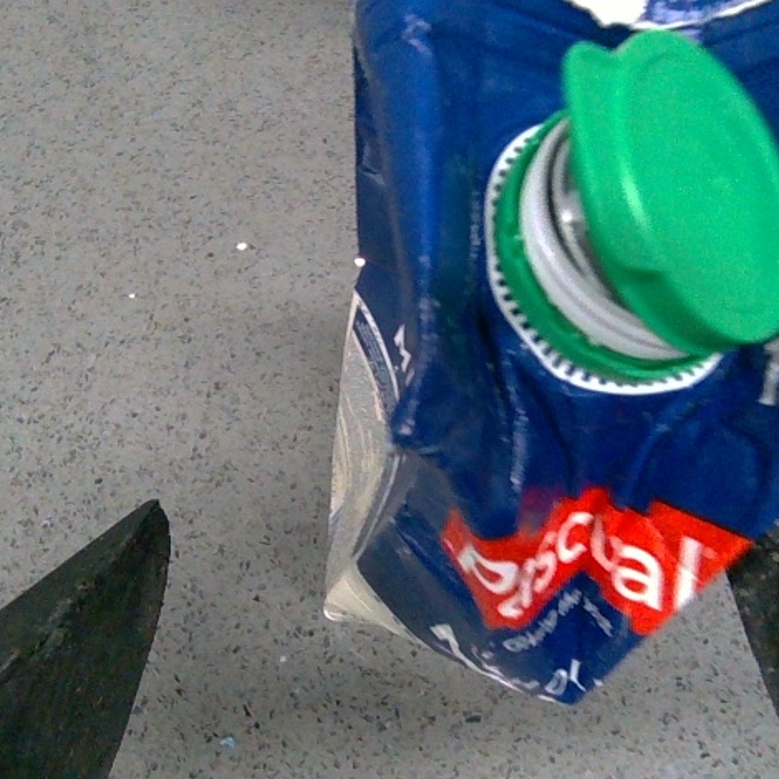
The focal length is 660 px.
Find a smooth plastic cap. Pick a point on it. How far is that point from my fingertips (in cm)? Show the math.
Where the fingertips would meet: at (446, 528), depth ≈ 10.2 cm
Smooth plastic cap: at (690, 198), depth ≈ 5.8 cm
Forward = object depth - fingertip depth = 5.8 - 10.2 = -4.4 cm
Right of the fingertips ≈ 1.7 cm
Down from the fingertips ≈ -3.7 cm
Total distance = sqrt(forward^2 + right^2 + down^2) = sqrt((-4.4)^2 + 1.7^2 + (-3.7)^2) = 6.0 cm
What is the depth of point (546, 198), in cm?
6.2
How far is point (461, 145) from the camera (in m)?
0.066
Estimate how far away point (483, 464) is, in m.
0.067
